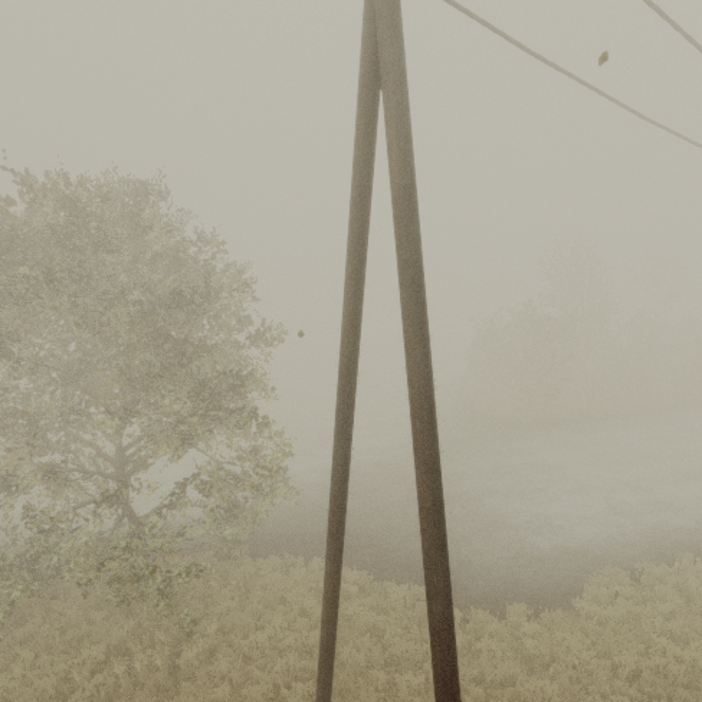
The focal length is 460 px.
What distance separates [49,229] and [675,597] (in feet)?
54.9

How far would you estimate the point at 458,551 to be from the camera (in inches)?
557

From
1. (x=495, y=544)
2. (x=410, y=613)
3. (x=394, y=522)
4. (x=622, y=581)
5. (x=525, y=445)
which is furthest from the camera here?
(x=525, y=445)

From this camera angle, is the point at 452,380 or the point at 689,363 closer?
the point at 689,363

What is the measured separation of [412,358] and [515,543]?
12823 millimetres

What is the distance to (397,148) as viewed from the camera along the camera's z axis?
415 cm

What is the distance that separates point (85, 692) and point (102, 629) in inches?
66.3

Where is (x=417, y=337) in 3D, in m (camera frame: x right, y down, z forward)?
(0.60, -0.10, 4.23)

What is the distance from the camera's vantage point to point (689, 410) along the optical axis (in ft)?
90.2

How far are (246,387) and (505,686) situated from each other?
837 centimetres

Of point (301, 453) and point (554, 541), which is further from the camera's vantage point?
point (301, 453)

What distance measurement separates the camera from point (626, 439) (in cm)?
2351

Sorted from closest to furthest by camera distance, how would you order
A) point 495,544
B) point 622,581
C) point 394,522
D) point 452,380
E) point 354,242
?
point 354,242 < point 622,581 < point 495,544 < point 394,522 < point 452,380

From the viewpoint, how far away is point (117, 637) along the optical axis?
10107 millimetres

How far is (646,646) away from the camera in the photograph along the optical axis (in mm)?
9662

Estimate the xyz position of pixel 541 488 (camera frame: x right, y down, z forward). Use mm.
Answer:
(7611, 5587, 18452)

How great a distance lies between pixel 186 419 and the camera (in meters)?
9.70

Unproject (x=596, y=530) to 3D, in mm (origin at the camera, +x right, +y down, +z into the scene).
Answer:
(8042, 5954, 15108)

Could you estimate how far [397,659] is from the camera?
9853 mm

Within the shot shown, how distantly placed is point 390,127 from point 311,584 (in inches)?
467

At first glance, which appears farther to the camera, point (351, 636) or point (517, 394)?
point (517, 394)

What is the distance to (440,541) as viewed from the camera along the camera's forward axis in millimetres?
4349

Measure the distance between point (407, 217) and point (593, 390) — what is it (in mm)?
31780
